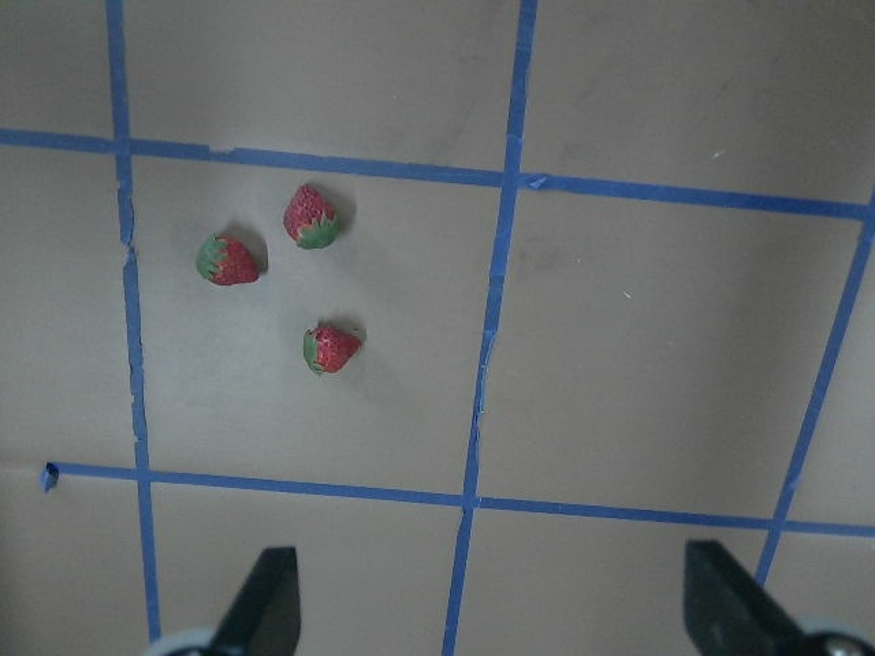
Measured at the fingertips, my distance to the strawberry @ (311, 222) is 26.7 centimeters.
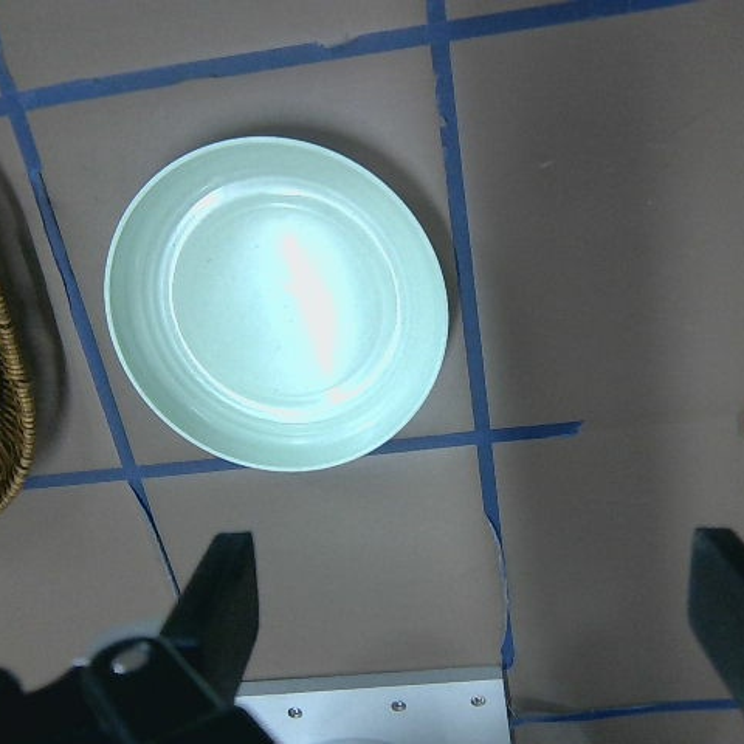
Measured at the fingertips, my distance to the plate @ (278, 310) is 29.5 centimeters.
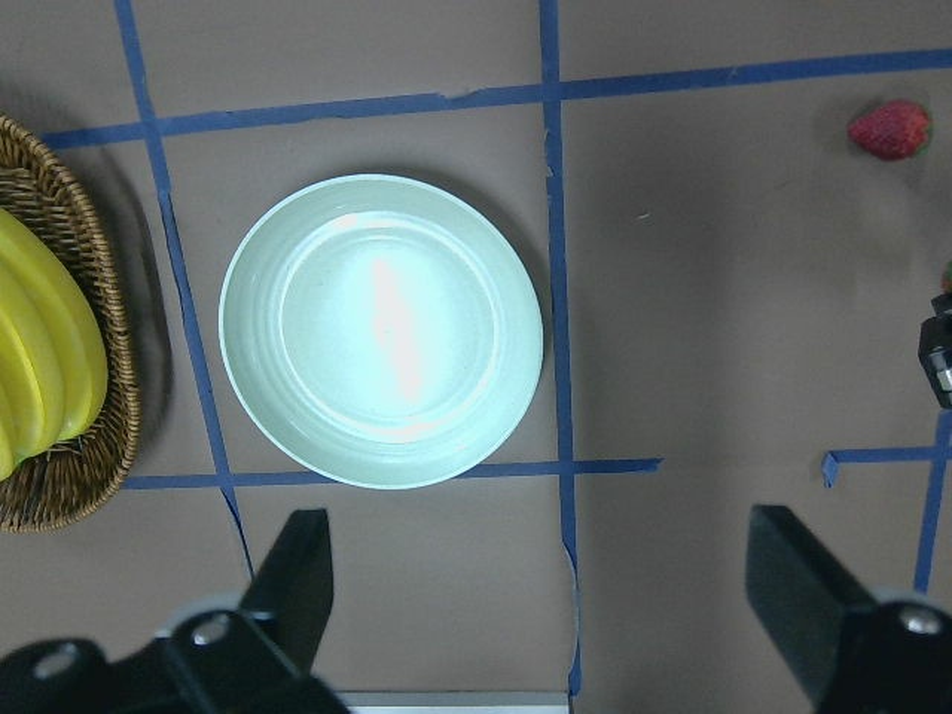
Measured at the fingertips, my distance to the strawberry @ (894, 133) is 32.4 centimeters.
